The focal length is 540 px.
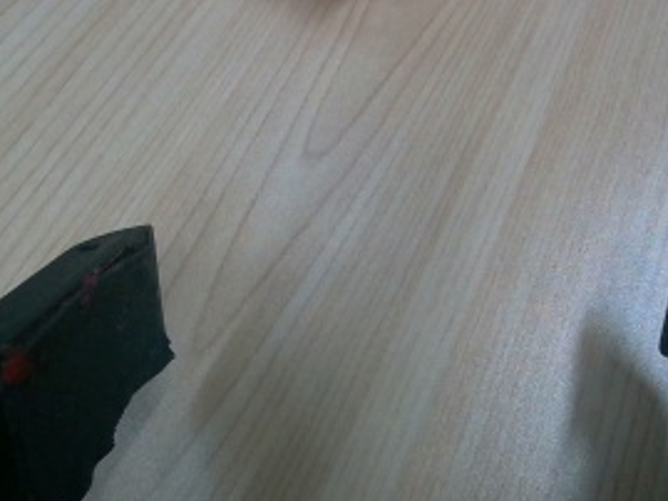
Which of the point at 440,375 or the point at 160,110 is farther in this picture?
the point at 160,110

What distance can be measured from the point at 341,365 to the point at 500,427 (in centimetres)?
3.2

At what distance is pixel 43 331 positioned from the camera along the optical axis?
2.53 inches

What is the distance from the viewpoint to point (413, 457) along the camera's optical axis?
99 mm

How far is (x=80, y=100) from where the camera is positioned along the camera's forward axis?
144 mm

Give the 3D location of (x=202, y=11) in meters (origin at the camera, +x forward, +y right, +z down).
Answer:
(0.153, -0.037, -0.068)

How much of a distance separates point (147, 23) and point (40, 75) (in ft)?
0.11

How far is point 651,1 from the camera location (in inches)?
5.40

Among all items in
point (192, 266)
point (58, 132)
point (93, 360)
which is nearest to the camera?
point (93, 360)

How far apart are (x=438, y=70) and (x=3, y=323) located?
0.11m

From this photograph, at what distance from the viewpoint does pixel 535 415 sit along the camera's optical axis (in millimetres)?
100

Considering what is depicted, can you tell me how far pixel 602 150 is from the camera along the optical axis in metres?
0.12

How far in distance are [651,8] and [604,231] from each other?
0.07 meters

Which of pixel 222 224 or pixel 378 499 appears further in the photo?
pixel 222 224

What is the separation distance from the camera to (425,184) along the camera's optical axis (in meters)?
0.12

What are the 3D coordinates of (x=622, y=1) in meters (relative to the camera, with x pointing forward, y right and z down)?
(0.138, 0.078, -0.067)

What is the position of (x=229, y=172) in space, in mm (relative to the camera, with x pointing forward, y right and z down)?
(129, -25, -19)

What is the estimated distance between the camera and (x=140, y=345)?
0.281 feet

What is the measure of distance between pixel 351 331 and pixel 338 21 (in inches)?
3.44

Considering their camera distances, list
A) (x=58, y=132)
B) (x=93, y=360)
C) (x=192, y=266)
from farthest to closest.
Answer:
(x=58, y=132)
(x=192, y=266)
(x=93, y=360)

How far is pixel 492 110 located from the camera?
0.13 m

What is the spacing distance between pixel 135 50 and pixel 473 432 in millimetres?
130
